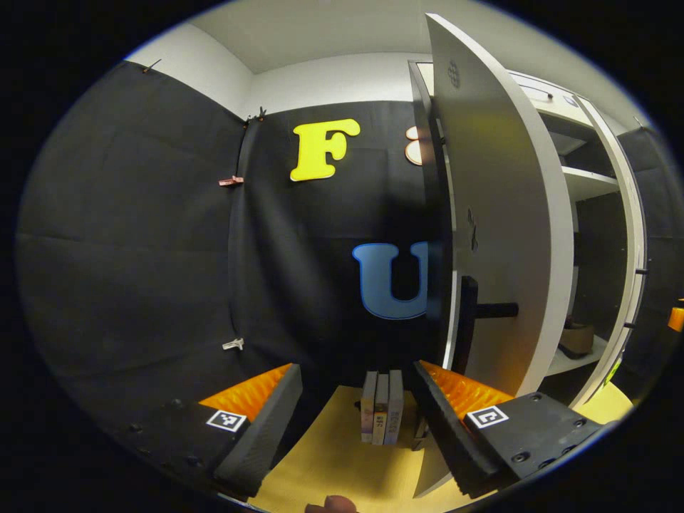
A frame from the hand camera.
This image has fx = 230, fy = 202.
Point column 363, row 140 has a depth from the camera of 0.80 meters.
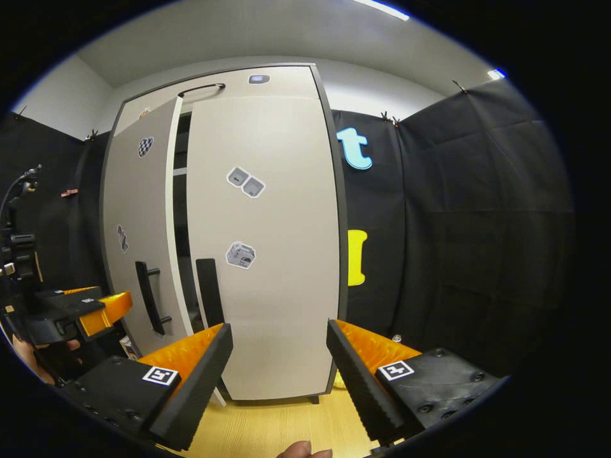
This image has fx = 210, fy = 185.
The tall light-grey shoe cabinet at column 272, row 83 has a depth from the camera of 0.34 meters.
